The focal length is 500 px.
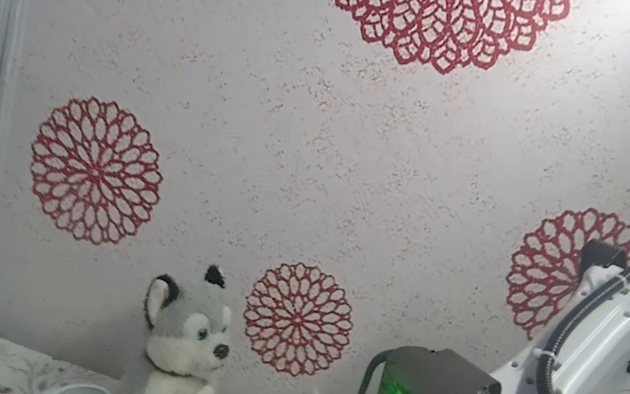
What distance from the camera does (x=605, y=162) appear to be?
0.69m

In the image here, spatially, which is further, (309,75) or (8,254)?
(8,254)

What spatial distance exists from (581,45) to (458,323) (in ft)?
1.33

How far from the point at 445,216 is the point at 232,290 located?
1.116 ft

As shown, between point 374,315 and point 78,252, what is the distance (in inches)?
18.42

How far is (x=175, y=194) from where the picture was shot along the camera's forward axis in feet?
2.52

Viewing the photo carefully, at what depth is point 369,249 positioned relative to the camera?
743mm

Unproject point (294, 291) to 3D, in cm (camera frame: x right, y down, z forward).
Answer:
(-3.0, 13.8, 76.1)

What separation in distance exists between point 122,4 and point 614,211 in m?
0.76

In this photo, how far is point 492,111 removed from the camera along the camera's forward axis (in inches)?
27.89

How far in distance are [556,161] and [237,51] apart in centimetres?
48.0

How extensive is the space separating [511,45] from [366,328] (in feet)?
1.43

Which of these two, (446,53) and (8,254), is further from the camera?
(8,254)

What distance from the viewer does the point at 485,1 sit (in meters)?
0.70

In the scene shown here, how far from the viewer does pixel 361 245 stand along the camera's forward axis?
2.443ft

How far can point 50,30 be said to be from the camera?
0.77 meters

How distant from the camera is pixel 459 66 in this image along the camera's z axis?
708 mm

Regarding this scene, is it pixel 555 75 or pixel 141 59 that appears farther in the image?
pixel 141 59

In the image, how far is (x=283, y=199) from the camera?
2.466 ft

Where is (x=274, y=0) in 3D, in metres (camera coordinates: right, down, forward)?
(-0.055, -0.256, 0.729)

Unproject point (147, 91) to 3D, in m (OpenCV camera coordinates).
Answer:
(-0.243, -0.142, 0.761)
